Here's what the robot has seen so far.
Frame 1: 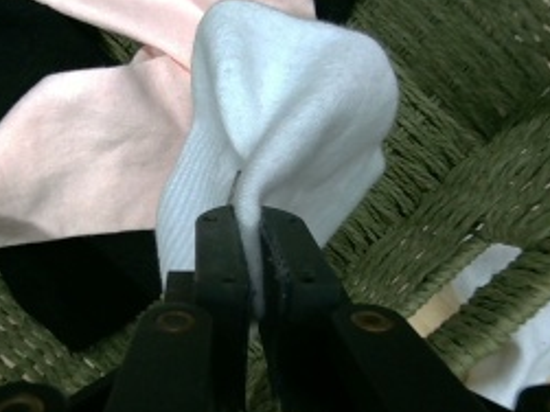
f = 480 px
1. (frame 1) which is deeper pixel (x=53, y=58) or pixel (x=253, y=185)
Pixel (x=53, y=58), by depth.
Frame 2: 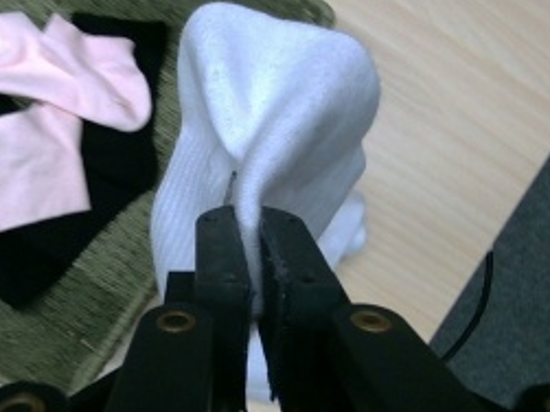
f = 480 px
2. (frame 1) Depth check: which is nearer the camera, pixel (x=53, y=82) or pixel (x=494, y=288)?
That would be pixel (x=494, y=288).
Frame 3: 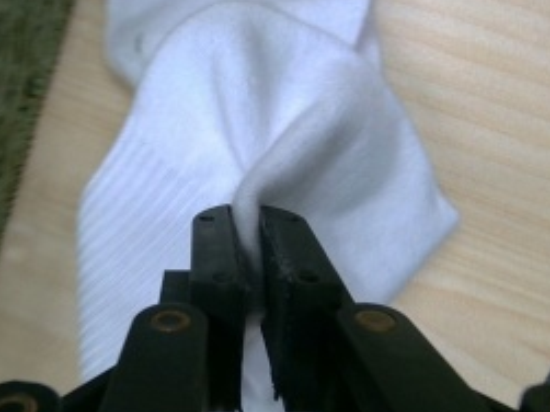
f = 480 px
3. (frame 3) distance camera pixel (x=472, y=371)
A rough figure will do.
Depth: 17 cm.
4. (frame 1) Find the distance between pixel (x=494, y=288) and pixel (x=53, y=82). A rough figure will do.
They're about 18 cm apart.
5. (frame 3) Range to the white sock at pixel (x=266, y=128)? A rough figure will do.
Close to 12 cm.
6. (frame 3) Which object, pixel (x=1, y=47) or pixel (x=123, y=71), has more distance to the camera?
That's pixel (x=123, y=71).
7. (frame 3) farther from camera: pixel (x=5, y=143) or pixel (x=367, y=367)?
Pixel (x=5, y=143) is further away.
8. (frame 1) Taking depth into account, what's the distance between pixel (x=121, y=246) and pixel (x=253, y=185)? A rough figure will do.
About 13 cm, straight-line.
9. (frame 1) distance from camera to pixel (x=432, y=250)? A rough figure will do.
Approximately 20 cm.
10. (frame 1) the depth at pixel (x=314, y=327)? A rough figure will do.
It's roughly 8 cm from the lens.
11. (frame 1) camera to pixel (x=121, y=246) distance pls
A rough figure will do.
23 cm, roughly.
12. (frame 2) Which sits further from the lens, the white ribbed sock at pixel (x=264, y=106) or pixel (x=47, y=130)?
Pixel (x=47, y=130) is the farther one.
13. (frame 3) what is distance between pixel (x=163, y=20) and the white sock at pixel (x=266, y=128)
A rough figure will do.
About 5 cm.
